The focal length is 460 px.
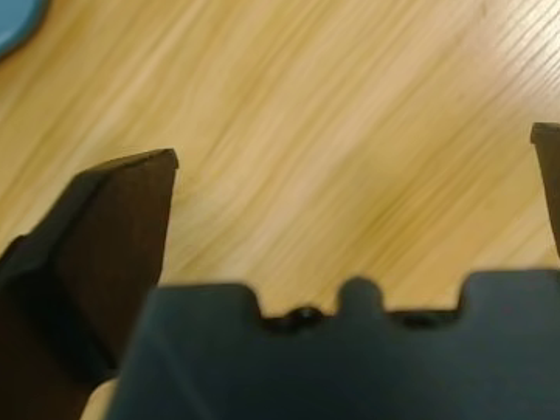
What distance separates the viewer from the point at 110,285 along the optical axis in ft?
0.31

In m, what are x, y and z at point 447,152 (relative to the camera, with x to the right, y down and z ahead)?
(0.072, -0.025, 0.191)

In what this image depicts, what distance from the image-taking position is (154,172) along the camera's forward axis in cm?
11.3

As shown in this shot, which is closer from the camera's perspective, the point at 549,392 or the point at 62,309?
the point at 549,392

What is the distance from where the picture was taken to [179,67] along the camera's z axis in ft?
0.69

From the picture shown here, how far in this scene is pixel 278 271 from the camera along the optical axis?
220mm

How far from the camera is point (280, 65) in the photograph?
0.653ft

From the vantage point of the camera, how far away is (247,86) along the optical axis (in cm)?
20.4

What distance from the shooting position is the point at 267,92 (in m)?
0.20

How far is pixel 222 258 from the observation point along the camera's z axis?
0.22 m

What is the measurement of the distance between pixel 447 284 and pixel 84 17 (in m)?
0.20

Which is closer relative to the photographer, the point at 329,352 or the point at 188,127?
the point at 329,352

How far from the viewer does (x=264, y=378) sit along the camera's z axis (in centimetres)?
4.9

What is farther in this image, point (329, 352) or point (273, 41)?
point (273, 41)

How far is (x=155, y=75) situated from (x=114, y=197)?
131 millimetres

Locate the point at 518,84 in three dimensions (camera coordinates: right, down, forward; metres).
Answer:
(0.100, -0.053, 0.178)

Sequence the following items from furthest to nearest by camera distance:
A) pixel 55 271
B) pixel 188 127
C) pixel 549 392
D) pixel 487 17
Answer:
pixel 188 127
pixel 487 17
pixel 55 271
pixel 549 392

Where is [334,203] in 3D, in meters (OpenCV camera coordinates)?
(0.024, -0.003, 0.207)

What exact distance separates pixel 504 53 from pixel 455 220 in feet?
0.25

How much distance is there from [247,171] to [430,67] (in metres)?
0.09

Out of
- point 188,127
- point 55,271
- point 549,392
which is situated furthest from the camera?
point 188,127

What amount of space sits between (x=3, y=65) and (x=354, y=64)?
15.9 centimetres

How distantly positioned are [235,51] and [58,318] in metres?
0.15
